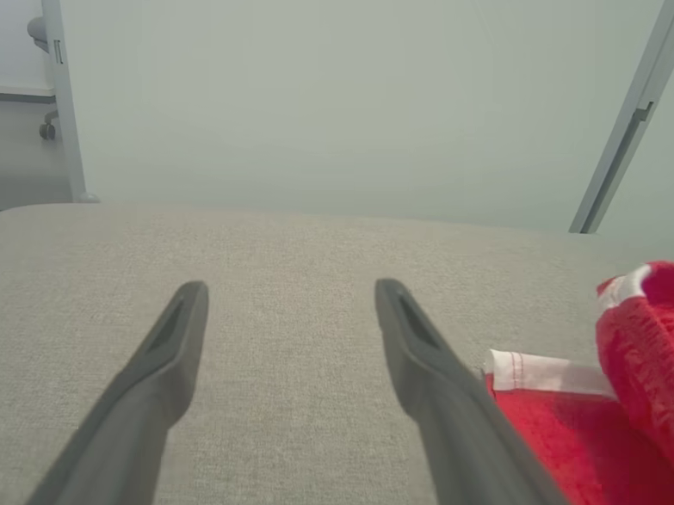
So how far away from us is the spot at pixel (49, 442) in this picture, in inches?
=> 7.9 inches
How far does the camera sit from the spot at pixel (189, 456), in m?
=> 0.207 meters
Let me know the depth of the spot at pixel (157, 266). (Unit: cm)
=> 35.0 centimeters
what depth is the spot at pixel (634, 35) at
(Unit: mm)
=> 760 millimeters
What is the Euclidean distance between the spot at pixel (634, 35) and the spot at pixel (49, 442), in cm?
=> 98.9 centimeters
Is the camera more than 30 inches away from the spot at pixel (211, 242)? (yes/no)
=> No
